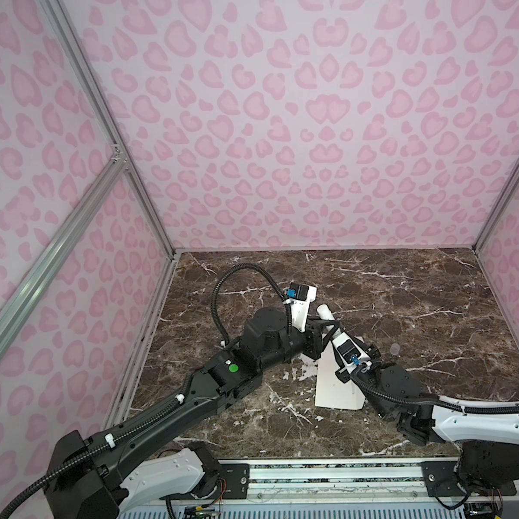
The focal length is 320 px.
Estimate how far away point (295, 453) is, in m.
0.79
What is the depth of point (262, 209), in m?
1.14
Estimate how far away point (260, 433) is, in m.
0.82
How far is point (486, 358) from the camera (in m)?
0.94
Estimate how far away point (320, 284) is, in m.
1.12
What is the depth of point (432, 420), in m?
0.57
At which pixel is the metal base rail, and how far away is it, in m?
(394, 481), 0.758 m
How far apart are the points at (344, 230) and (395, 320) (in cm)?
38.9
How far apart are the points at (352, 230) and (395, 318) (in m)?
0.37
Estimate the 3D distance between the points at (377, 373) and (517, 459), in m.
0.27
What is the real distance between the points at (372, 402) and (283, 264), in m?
0.67
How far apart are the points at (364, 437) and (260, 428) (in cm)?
26.5
